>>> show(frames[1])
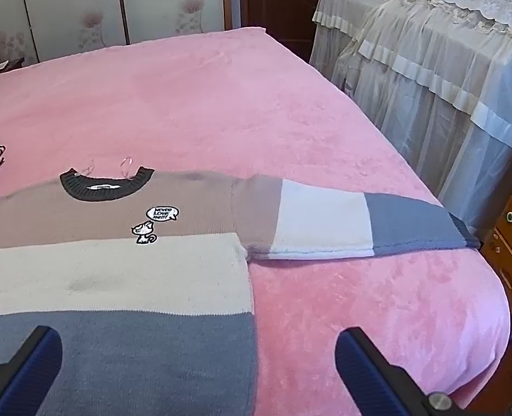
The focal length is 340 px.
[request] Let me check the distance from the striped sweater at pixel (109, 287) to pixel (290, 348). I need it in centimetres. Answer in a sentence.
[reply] A string stretched from the striped sweater at pixel (109, 287) to pixel (290, 348) would measure 23.8cm.
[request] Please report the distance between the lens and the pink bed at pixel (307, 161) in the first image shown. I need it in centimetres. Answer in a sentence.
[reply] The pink bed at pixel (307, 161) in the first image shown is at a depth of 63.0cm.
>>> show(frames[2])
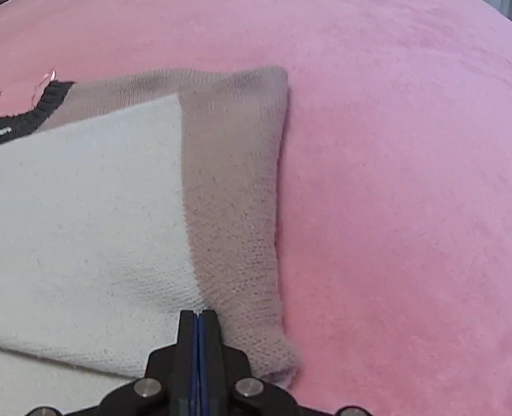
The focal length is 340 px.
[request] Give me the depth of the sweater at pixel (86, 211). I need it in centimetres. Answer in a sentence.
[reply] Looking through the camera, the sweater at pixel (86, 211) is about 15.0cm away.
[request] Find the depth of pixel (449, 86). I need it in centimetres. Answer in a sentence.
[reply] Seen from the camera, pixel (449, 86) lies at a depth of 19.2cm.
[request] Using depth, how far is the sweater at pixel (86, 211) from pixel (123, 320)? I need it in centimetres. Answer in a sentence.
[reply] The Euclidean distance from the sweater at pixel (86, 211) to pixel (123, 320) measures 6.3cm.
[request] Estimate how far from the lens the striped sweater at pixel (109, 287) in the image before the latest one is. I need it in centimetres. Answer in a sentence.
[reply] Measured from the camera, the striped sweater at pixel (109, 287) in the image before the latest one is 39.2cm away.
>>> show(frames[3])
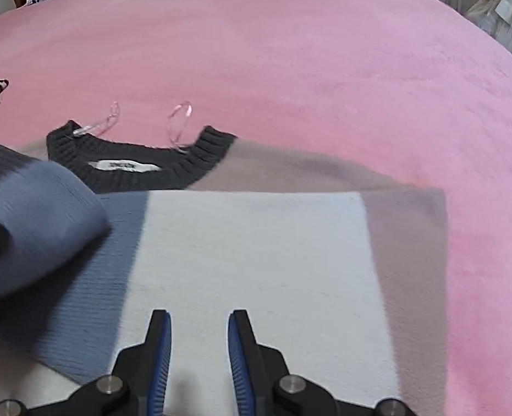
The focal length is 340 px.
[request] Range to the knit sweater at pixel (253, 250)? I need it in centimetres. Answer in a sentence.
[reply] The camera is separated from the knit sweater at pixel (253, 250) by 20.3cm.
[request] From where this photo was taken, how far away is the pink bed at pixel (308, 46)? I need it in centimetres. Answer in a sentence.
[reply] The z-distance from the camera to the pink bed at pixel (308, 46) is 41.4cm.
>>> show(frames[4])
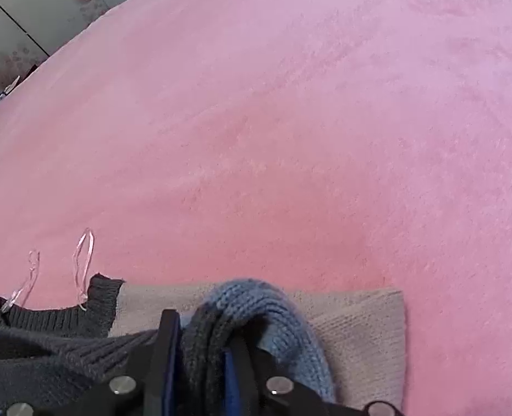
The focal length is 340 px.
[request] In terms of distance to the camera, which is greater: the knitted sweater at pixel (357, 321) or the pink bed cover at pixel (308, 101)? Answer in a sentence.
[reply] In this photo, of the knitted sweater at pixel (357, 321) and the pink bed cover at pixel (308, 101), the more distant one is the pink bed cover.
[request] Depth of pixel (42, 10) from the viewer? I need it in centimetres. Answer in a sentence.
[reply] Pixel (42, 10) appears at a camera distance of 148.4cm.
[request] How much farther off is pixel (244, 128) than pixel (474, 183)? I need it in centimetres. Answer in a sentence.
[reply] From the viewpoint, pixel (244, 128) is farther than pixel (474, 183) by approximately 10.1cm.
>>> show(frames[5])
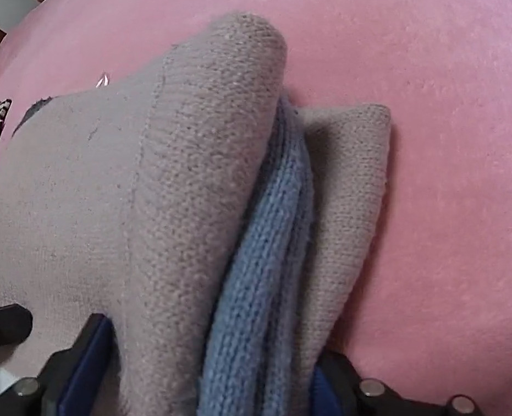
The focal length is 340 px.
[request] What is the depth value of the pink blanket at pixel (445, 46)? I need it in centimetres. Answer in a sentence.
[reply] In camera coordinates, the pink blanket at pixel (445, 46) has a depth of 10.8cm.
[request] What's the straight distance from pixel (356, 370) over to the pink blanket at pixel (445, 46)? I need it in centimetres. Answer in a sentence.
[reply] In the real scene, pixel (356, 370) and the pink blanket at pixel (445, 46) are separated by 12.2cm, point to point.
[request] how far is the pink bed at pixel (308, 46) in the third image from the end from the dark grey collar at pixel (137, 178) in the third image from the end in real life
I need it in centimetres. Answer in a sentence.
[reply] The estimated distance from the pink bed at pixel (308, 46) in the third image from the end to the dark grey collar at pixel (137, 178) in the third image from the end is 30.5cm.
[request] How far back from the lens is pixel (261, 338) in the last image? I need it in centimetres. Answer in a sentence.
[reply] The image puts pixel (261, 338) in the last image at a depth of 7.3cm.
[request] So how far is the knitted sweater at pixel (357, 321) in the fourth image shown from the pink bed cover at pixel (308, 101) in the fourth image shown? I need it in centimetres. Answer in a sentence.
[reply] The straight-line distance between the knitted sweater at pixel (357, 321) in the fourth image shown and the pink bed cover at pixel (308, 101) in the fourth image shown is 16.4cm.
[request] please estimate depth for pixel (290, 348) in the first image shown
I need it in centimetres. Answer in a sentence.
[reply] Relative to the camera, pixel (290, 348) in the first image shown sits at a depth of 35.7cm.
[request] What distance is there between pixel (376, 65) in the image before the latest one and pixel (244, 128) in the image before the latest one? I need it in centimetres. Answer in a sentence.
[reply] The distance of pixel (376, 65) in the image before the latest one from pixel (244, 128) in the image before the latest one is about 11.5cm.
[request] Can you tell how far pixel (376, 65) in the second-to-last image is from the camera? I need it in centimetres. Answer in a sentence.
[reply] The range from the camera to pixel (376, 65) in the second-to-last image is 22.9cm.
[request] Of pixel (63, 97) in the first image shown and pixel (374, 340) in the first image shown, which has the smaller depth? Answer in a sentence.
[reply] Of the two, pixel (63, 97) in the first image shown and pixel (374, 340) in the first image shown, the one nearest the camera is pixel (374, 340) in the first image shown.
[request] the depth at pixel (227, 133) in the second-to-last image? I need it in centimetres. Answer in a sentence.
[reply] Along the camera's viewing axis, pixel (227, 133) in the second-to-last image is 25.9cm out.
